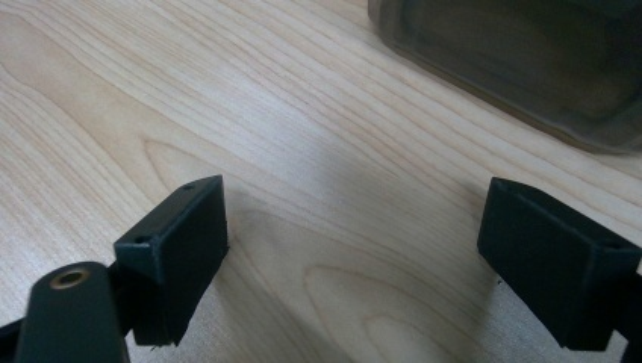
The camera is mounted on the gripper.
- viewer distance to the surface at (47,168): 11.5 cm.
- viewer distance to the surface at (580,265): 6.1 cm.
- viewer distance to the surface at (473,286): 9.5 cm.
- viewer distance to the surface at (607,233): 6.2 cm.
